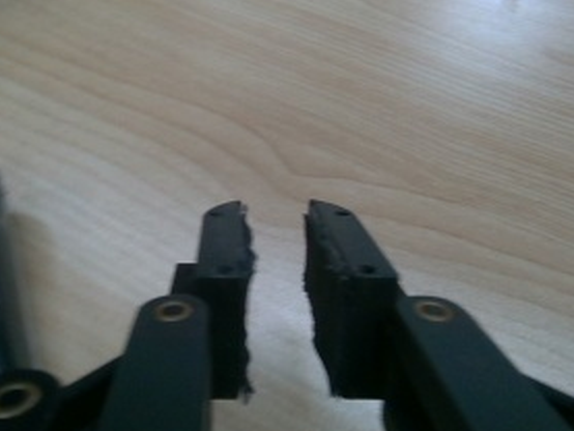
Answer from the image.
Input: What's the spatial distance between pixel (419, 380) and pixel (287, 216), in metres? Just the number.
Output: 0.110
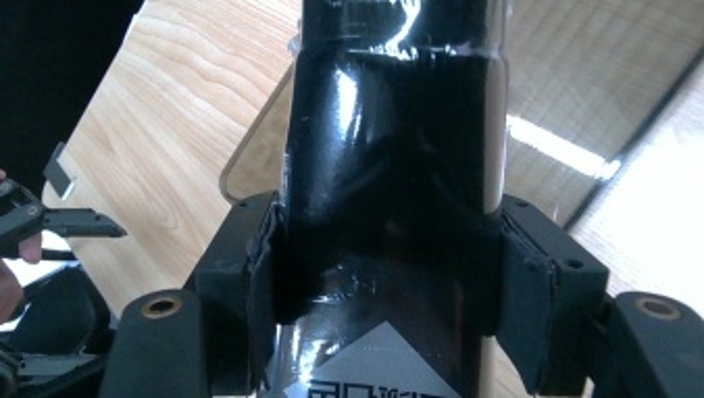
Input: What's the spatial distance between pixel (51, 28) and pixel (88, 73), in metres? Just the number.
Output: 0.133
